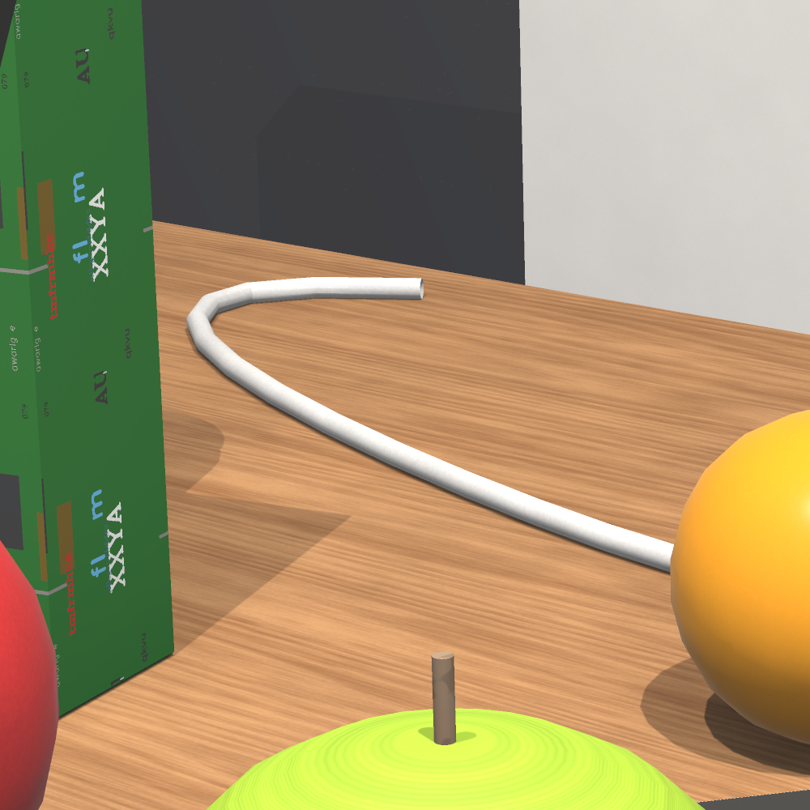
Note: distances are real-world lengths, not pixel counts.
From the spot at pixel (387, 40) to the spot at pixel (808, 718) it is 158.6 cm.
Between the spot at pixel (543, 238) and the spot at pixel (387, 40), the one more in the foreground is the spot at pixel (543, 238).
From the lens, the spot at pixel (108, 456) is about 59.4 cm away.
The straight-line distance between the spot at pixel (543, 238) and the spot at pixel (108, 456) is 67.0 cm.
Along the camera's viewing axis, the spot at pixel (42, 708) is 48.4 cm out.
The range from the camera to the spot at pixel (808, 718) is 54.8 cm.
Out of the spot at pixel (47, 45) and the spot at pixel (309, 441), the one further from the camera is the spot at pixel (309, 441).
